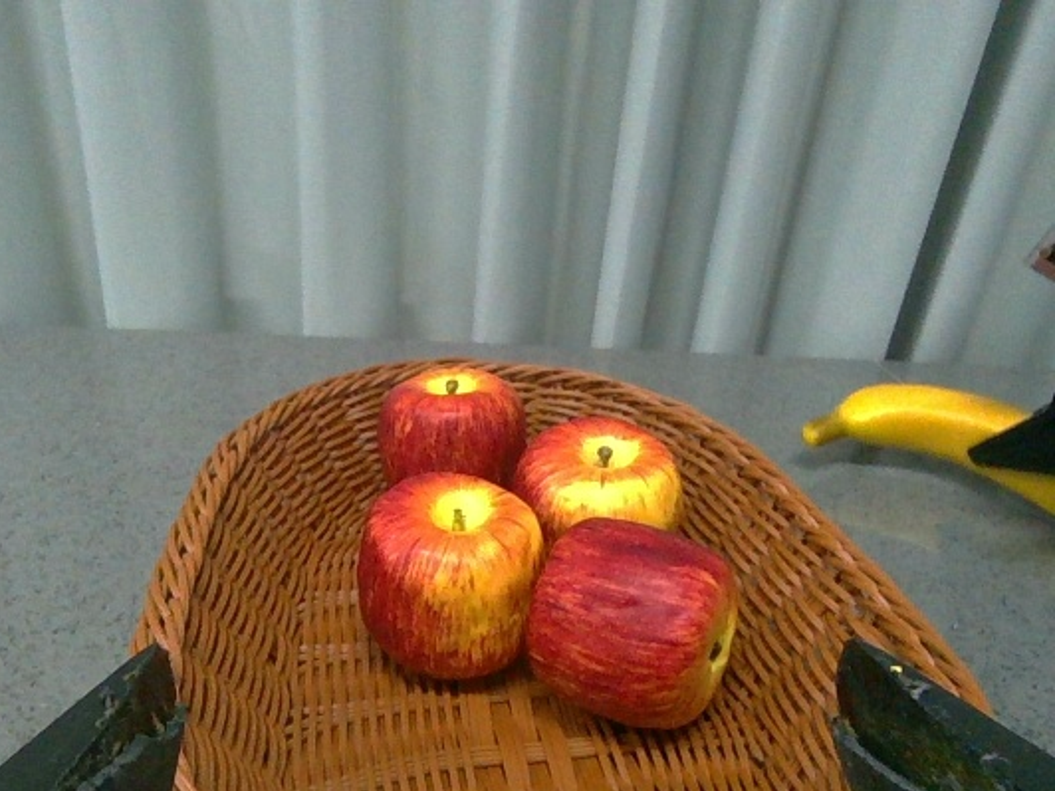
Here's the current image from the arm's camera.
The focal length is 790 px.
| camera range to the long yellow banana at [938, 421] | 0.440 m |
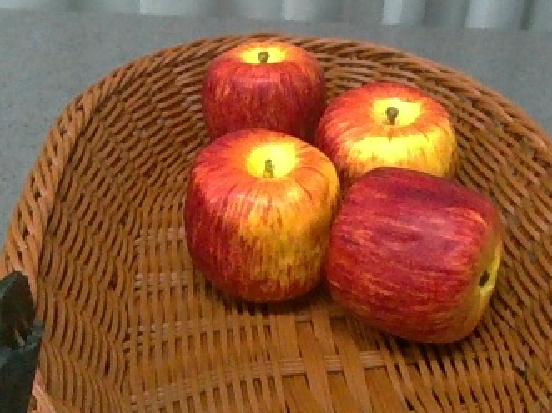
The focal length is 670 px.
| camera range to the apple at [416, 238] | 0.243 m |
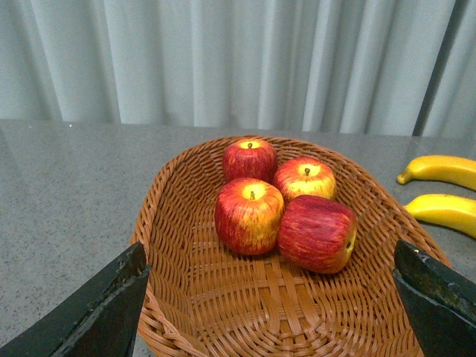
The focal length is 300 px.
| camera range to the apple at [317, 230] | 0.242 m |
